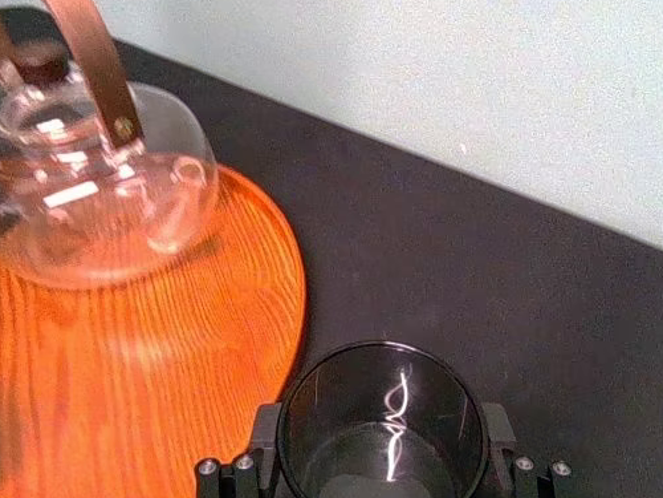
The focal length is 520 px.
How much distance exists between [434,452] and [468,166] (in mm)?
251

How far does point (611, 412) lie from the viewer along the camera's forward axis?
0.23m

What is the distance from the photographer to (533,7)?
298mm

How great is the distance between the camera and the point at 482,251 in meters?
0.32

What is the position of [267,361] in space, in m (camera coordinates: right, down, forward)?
(-0.032, 0.058, 0.267)

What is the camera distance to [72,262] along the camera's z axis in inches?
11.45

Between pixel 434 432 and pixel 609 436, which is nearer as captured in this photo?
pixel 434 432

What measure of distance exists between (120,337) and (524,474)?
22.1 cm

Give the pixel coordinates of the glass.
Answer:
(382, 436)

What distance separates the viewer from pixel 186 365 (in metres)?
0.27

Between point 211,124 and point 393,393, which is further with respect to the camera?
point 211,124

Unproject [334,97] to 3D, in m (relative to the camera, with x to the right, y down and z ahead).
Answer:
(0.003, -0.129, 0.449)

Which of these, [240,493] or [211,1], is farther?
[211,1]

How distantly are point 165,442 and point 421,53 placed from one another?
0.966 ft

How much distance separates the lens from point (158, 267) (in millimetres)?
313

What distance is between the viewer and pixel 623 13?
0.881 ft

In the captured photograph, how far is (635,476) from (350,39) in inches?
13.43

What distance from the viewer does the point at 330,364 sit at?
185mm
